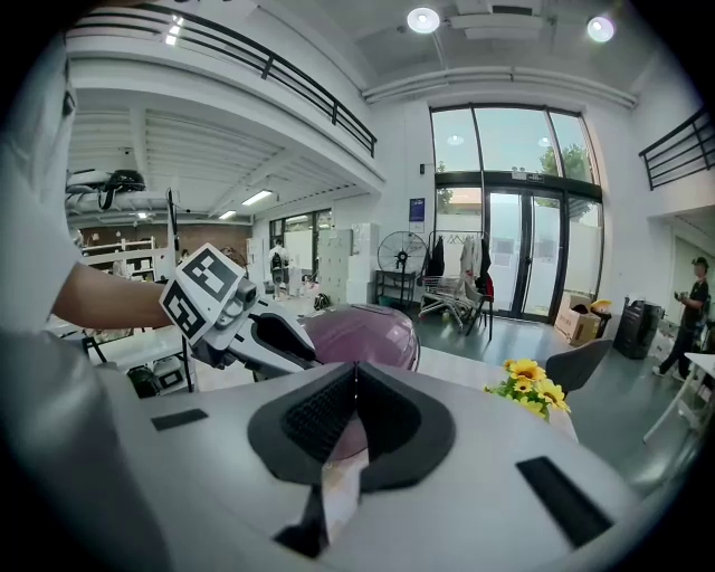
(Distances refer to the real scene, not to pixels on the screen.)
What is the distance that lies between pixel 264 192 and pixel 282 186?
688 millimetres

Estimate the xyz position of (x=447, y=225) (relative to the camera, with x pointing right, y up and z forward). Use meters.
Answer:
(1.701, 1.089, 2.963)

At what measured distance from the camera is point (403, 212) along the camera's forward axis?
3.135 metres

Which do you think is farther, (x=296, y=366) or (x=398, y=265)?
(x=398, y=265)

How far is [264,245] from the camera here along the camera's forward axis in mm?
5165

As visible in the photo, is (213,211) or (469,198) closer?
(469,198)

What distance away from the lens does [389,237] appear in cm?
332.8

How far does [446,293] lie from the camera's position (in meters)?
2.715

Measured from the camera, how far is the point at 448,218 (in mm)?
2931

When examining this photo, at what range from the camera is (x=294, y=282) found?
15.003ft

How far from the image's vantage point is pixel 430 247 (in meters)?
2.992

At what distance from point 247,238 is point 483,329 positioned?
7086 millimetres

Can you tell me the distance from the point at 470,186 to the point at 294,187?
3759 mm

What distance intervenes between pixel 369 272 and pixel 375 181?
1.823 metres

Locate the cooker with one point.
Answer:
[373, 330]

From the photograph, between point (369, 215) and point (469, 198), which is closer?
point (469, 198)

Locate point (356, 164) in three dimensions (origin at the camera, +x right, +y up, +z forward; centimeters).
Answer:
(-4.2, 196.2, 250.9)

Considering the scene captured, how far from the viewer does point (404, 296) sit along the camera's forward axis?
3300 mm
